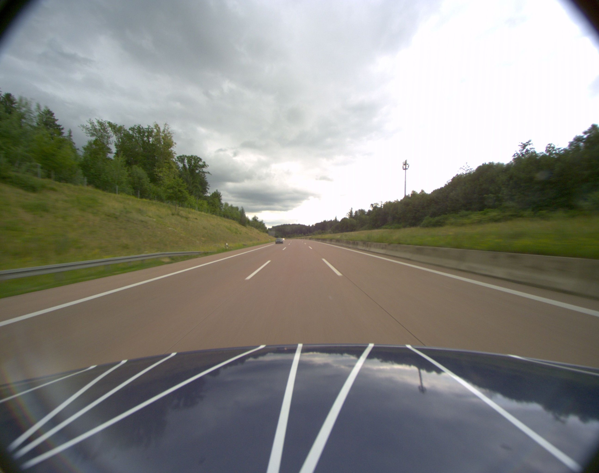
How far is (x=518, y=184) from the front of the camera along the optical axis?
41914 mm

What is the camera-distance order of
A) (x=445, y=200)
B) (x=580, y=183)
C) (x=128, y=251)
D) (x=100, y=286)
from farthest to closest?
(x=445, y=200)
(x=580, y=183)
(x=128, y=251)
(x=100, y=286)

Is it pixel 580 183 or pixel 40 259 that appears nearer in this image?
pixel 40 259

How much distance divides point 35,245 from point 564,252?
76.6 ft

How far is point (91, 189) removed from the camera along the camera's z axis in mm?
28290

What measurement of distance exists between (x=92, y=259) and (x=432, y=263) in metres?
19.8

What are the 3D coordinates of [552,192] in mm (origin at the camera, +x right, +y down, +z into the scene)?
(42253, -7684, 35324)

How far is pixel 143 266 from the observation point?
12514 mm

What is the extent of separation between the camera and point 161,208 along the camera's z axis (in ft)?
129

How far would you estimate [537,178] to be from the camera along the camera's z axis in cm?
3661

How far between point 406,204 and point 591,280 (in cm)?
8304

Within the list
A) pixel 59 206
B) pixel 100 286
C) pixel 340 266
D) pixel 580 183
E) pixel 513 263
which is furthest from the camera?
pixel 580 183

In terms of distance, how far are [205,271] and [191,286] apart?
3479 millimetres

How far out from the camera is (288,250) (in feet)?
80.7

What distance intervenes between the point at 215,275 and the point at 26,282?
6208mm

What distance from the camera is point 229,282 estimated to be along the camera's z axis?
26.3 feet

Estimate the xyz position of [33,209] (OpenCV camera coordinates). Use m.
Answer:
(-19.93, -2.22, 15.72)

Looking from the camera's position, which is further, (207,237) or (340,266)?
(207,237)

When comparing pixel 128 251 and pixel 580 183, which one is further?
pixel 580 183

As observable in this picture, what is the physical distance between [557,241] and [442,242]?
503 cm

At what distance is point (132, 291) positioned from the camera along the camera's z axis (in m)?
7.19

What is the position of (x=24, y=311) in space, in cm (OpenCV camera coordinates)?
(-707, 185, 539)

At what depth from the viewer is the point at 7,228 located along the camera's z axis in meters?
12.4
